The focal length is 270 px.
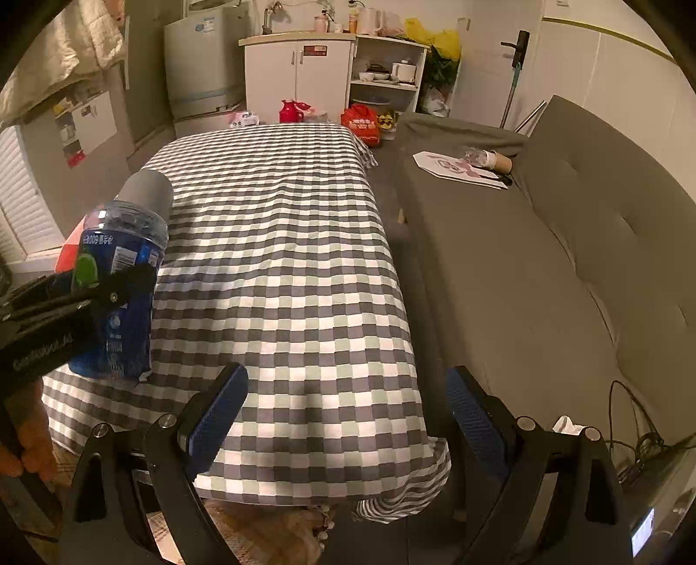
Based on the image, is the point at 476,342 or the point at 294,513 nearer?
the point at 294,513

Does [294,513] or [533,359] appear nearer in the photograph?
[294,513]

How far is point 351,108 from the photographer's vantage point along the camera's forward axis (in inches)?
58.00

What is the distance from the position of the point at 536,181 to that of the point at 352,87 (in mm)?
1454

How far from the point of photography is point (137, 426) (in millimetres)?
124

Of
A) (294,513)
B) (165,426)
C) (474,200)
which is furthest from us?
(474,200)

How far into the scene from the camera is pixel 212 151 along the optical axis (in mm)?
372

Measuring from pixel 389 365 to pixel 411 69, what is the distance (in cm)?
205.7

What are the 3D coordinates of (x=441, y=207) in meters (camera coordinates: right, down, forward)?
(0.253, -0.229, 0.675)

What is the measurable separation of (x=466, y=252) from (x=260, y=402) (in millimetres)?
559

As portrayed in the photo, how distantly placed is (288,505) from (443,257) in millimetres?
558

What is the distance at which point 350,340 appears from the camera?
0.594ft

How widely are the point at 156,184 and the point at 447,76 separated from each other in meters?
2.092

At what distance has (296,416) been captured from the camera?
0.490ft

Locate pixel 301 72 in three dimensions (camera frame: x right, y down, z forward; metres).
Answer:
(-0.303, -1.420, 1.281)

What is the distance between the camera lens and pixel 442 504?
41.5 centimetres

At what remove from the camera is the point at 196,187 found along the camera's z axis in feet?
0.979

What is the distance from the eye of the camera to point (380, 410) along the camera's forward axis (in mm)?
153

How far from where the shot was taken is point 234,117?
1.396 meters

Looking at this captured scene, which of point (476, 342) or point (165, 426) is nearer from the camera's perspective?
point (165, 426)

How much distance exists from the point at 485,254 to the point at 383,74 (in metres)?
1.700

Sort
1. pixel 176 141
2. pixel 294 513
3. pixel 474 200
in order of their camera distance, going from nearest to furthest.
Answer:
pixel 294 513
pixel 176 141
pixel 474 200

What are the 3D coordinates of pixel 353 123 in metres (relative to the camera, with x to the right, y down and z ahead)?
(0.034, -1.074, 1.463)
